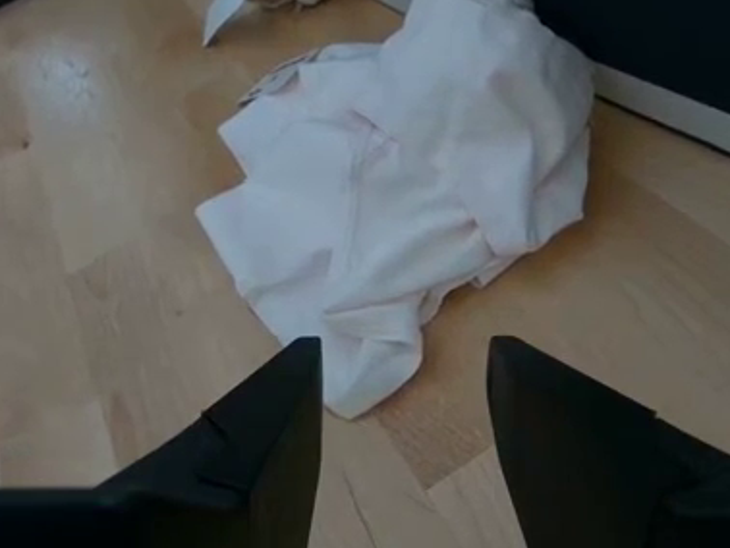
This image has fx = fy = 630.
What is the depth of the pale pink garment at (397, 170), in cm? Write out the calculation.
Physical size ≈ 14.3 cm
Endpoints: (251, 308), (548, 30)
Size in the image = √((548 − 251)² + (308 − 30)²) = 407 px
Depth = focal length × physical size / size in the image = 630 × 14.3 / 407 = 22.1 cm
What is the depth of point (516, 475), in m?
0.092
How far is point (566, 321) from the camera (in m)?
0.209
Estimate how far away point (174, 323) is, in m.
0.254
